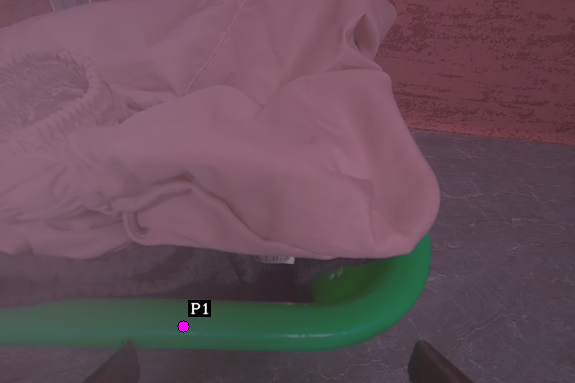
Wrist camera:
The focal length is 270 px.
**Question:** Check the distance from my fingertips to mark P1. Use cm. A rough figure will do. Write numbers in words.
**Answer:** three centimetres

